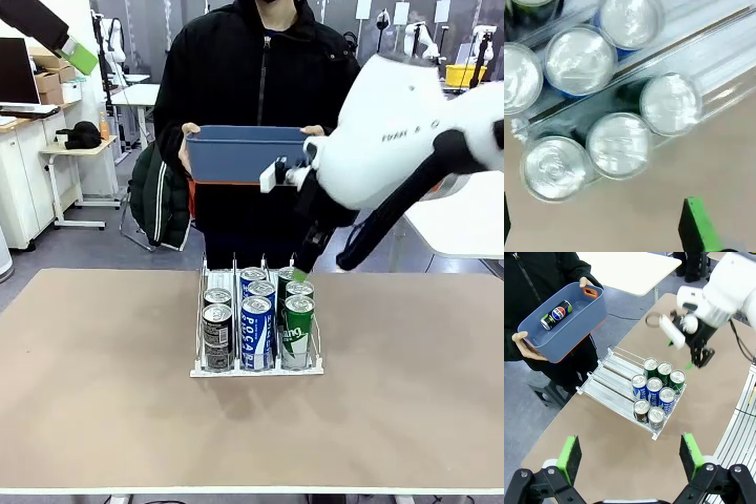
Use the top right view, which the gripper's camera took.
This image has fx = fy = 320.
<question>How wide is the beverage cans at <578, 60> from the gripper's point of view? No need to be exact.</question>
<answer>approximately 6 cm</answer>
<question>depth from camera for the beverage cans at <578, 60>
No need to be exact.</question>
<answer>approximately 23 cm</answer>
